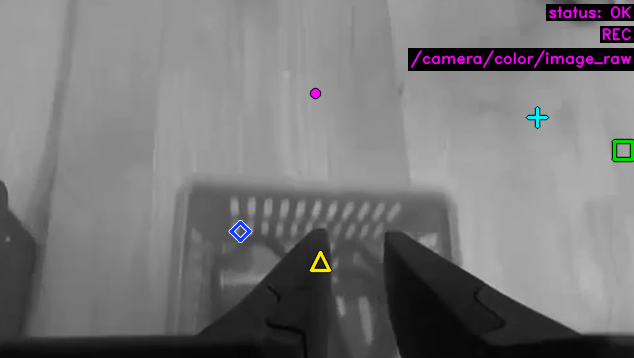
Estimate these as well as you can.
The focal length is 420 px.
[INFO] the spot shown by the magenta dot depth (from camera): 24.3 centimetres
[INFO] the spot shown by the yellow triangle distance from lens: 8.5 centimetres
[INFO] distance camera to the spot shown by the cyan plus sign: 26.5 centimetres
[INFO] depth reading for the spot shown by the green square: 26.9 centimetres
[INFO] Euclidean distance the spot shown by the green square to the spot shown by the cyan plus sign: 6.3 centimetres
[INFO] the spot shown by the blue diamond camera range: 20.0 centimetres
